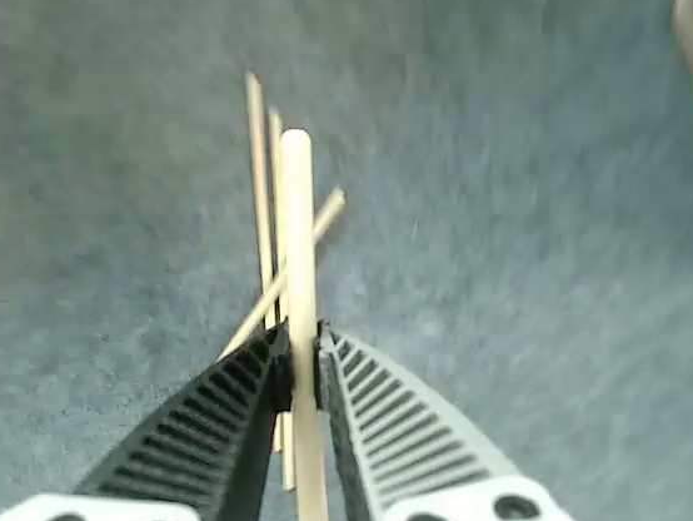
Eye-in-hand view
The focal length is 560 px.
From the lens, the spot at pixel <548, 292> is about 253mm away.
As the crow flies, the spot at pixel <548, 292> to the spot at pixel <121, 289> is 226mm.
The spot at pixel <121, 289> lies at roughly 318mm from the camera.
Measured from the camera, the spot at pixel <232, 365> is 114mm away.
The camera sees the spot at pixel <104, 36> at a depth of 300mm.
